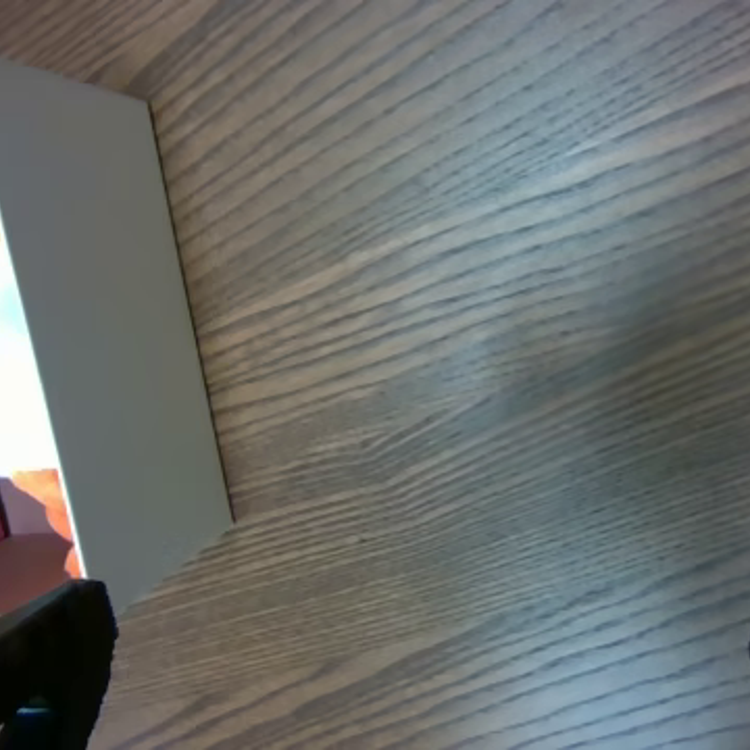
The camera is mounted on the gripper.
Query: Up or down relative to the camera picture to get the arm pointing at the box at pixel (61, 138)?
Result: up
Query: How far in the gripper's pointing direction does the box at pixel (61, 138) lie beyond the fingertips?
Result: 17.1 cm
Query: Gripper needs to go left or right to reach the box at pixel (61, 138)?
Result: left
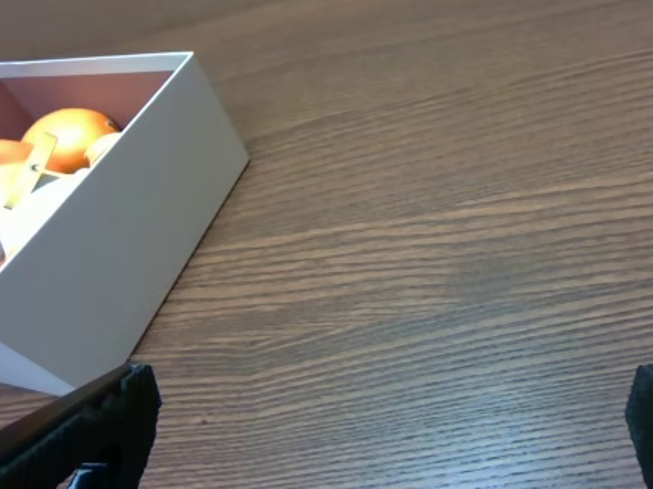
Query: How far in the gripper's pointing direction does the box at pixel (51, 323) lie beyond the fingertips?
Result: 11.1 cm
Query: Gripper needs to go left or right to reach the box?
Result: left
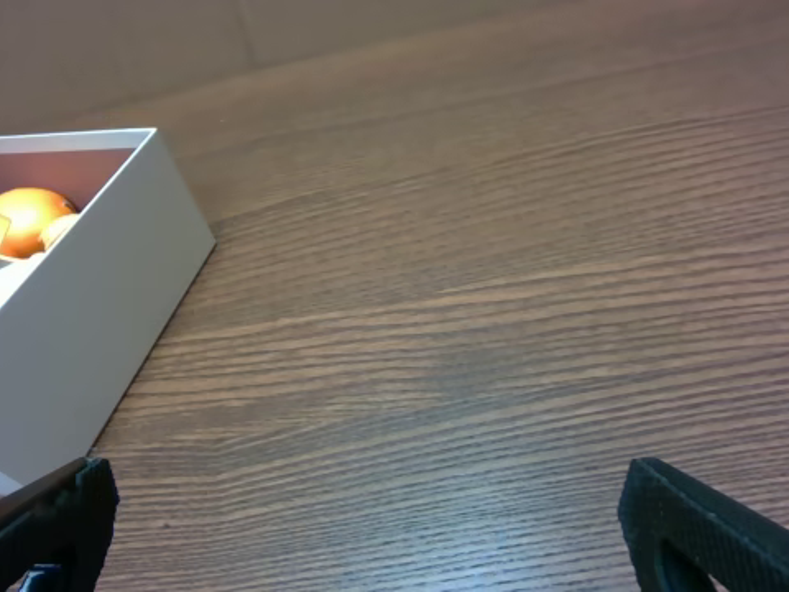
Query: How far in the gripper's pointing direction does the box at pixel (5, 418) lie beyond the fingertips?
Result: 11.2 cm
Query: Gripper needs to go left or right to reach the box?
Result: left
